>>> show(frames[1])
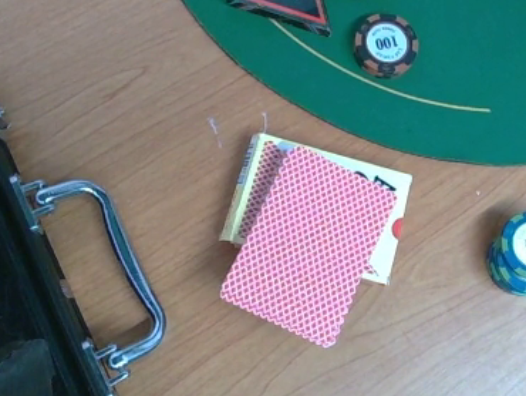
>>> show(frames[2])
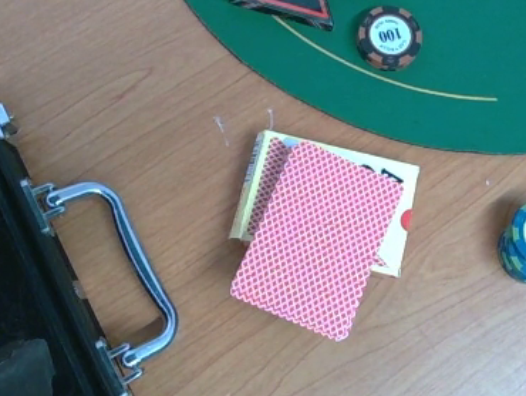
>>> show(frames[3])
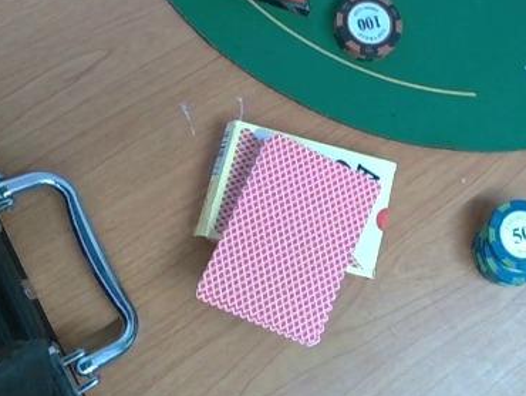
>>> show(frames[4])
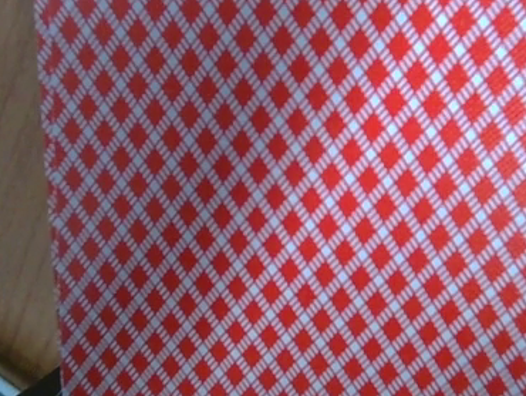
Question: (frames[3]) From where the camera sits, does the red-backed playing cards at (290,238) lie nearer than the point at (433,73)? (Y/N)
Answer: Y

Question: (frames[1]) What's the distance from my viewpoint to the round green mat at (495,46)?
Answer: 35.2 cm

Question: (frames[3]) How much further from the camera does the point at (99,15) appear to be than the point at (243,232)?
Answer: 4.4 cm

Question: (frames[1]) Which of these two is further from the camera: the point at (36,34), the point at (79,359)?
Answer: the point at (36,34)

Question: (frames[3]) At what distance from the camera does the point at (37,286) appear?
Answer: 29.8 cm

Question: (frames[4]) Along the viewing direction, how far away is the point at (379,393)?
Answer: 6.3 cm

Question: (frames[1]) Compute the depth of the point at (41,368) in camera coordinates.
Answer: 9.5 cm

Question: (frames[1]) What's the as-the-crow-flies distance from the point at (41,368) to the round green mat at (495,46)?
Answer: 34.4 cm

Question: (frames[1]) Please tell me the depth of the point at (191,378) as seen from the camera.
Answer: 31.4 cm

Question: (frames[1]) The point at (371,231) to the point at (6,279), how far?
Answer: 19.7 cm

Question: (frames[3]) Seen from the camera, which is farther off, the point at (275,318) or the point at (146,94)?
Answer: the point at (146,94)

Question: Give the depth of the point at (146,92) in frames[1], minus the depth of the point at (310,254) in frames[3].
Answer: 6.1 cm

